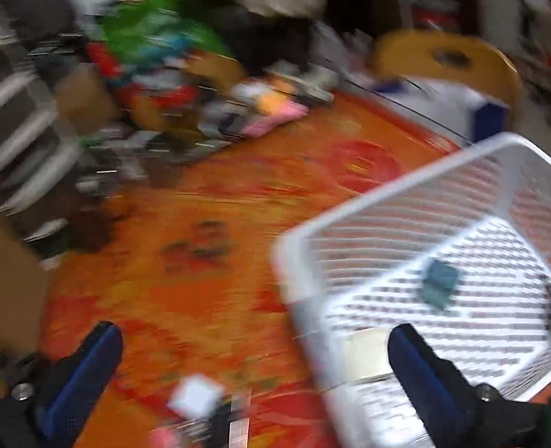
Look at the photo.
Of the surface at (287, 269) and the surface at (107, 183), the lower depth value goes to the surface at (287, 269).
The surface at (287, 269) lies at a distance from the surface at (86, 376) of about 19.3 cm.
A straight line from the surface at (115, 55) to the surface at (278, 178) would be 90.8 cm long.
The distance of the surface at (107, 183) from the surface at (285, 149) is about 37.6 cm.
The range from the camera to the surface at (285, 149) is 60.9 cm.
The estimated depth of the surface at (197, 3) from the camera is 97.1 cm.
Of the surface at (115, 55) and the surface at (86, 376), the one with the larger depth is the surface at (115, 55).
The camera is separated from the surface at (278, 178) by 55.3 cm.
